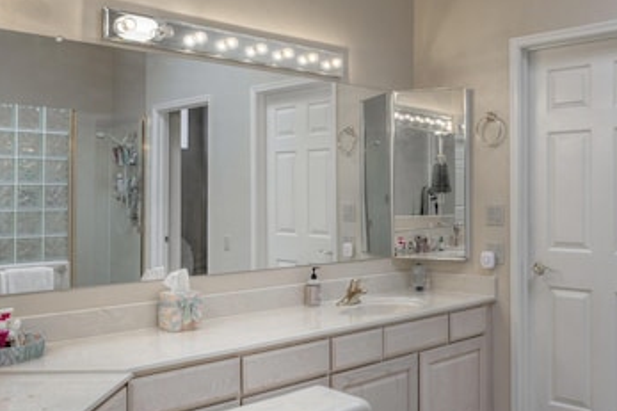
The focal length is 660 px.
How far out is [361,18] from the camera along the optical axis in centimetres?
366

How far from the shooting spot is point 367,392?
2.89m

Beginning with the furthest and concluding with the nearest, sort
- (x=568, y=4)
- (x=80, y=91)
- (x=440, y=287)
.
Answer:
(x=440, y=287) → (x=568, y=4) → (x=80, y=91)

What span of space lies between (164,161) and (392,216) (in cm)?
140

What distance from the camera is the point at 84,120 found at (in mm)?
2664

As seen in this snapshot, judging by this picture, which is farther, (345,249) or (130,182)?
(345,249)

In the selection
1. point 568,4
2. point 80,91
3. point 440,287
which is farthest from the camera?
point 440,287

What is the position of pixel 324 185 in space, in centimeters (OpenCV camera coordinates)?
(9, -10, 344)

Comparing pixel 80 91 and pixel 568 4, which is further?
pixel 568 4

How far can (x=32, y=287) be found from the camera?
2.55 meters

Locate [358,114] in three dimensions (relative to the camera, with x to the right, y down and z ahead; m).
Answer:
(0.28, -0.50, 3.62)

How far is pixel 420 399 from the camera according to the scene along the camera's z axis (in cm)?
311

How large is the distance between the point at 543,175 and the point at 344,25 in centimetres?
134

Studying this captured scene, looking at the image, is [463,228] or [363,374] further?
[463,228]

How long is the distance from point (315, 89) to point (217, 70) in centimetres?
58

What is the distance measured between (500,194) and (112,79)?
199 centimetres

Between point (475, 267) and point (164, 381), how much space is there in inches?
76.2

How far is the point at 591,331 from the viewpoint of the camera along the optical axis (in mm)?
3167

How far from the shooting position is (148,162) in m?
2.82

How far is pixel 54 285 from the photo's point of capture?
2.59 m

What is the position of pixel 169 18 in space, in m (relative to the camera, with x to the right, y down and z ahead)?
(-0.57, -0.78, 2.89)

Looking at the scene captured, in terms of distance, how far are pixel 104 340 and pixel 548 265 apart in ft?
7.09

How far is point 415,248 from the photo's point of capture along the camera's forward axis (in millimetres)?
3737
